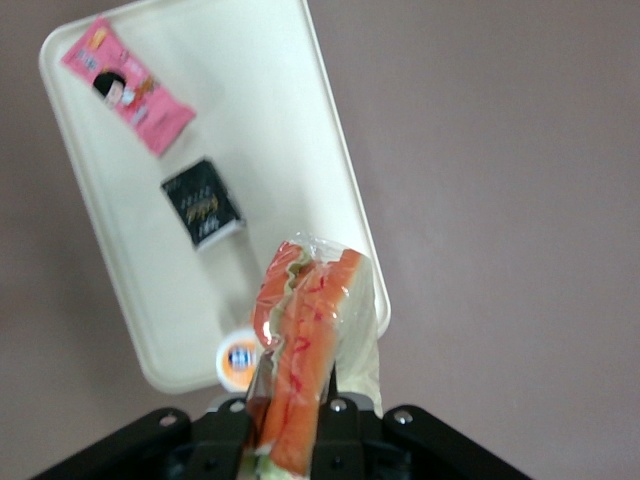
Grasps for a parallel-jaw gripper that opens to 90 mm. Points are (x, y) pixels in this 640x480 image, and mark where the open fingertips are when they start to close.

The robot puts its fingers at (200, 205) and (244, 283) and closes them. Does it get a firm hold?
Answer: No

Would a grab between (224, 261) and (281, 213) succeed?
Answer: No

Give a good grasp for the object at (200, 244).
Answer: [[177, 221], [240, 185]]

